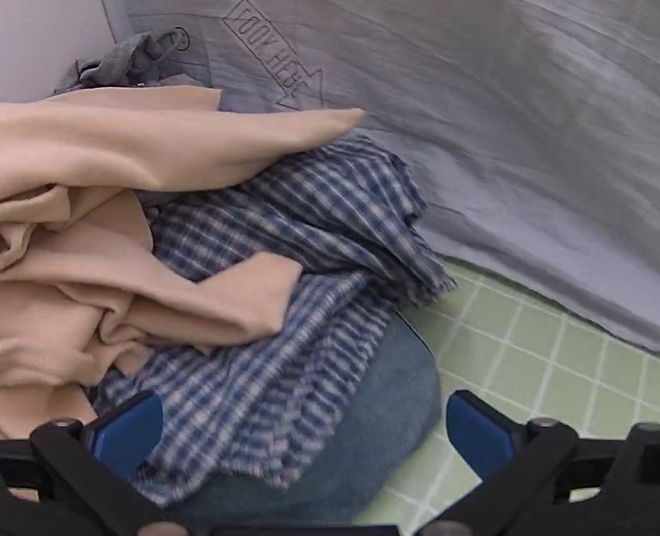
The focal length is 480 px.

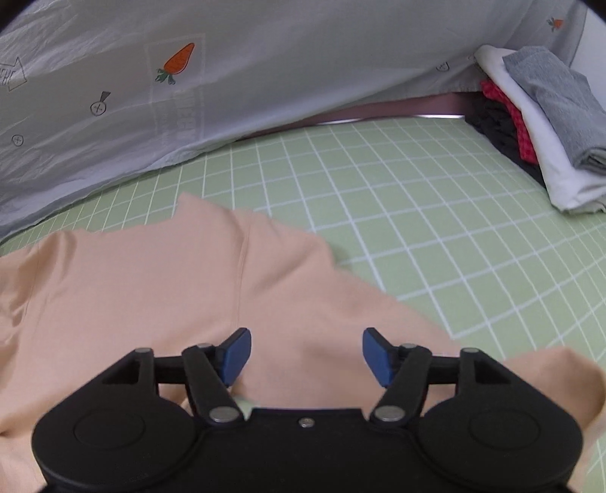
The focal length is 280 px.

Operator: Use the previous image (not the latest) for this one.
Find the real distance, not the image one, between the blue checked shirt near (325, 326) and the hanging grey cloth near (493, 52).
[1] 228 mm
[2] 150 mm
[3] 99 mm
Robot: [1]
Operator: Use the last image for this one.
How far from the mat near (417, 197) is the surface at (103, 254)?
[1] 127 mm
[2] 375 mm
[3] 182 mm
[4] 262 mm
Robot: [2]
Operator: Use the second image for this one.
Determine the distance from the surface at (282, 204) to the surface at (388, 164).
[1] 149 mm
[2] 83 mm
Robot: [1]
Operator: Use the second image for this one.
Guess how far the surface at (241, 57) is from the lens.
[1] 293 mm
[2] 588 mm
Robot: [1]
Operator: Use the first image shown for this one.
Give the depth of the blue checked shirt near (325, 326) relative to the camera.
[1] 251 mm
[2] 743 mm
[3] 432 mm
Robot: [1]
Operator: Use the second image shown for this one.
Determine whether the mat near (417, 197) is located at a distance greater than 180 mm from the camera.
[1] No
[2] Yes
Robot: [2]
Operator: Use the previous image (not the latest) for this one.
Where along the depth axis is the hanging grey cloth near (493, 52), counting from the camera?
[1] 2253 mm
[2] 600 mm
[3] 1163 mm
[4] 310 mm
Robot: [4]
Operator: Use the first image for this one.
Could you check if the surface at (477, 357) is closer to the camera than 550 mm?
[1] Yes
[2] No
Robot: [1]
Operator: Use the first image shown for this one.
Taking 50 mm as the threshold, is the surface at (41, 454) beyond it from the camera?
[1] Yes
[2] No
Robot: [1]
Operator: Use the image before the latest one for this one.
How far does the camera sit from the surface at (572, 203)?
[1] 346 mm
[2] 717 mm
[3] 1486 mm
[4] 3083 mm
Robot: [1]
